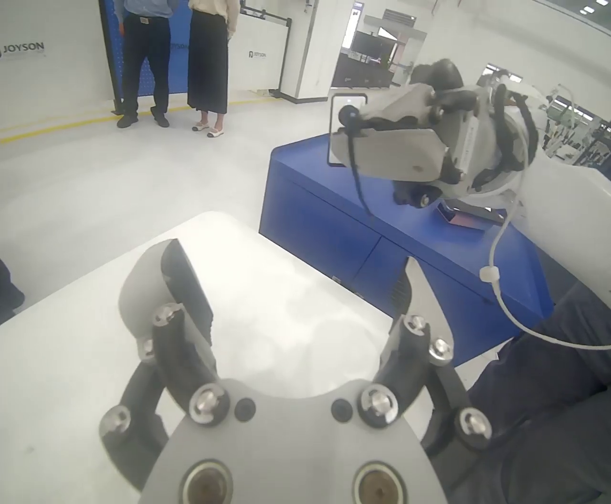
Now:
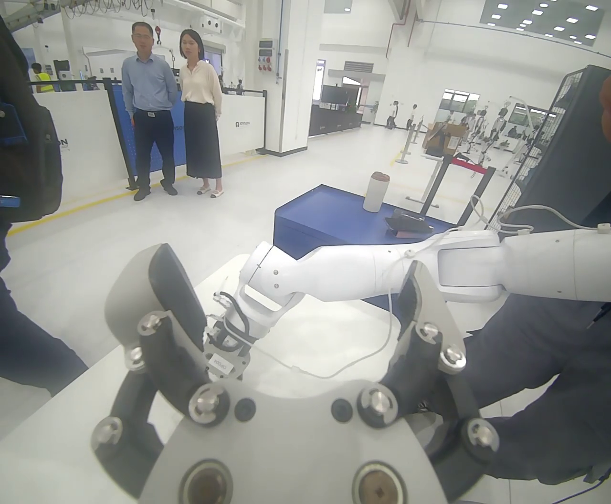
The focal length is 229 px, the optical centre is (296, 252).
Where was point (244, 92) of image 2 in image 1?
[265, 15]
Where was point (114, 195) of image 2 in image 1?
[95, 119]
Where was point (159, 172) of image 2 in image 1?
[150, 97]
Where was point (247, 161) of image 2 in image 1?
[258, 102]
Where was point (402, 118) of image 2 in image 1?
hidden
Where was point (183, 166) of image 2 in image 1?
[183, 94]
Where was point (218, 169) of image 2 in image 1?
[223, 103]
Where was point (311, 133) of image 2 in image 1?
[334, 84]
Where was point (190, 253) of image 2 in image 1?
[171, 199]
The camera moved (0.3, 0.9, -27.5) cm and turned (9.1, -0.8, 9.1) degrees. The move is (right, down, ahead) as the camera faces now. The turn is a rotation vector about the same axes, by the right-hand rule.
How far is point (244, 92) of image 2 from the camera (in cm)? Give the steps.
Same point in image 1: (265, 15)
Lens distortion: too large to triangulate
Estimated depth ≈ 385.2 cm
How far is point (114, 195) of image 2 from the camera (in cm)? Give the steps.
Same point in image 1: (95, 119)
Lens distortion: too large to triangulate
Estimated depth ≈ 267.6 cm
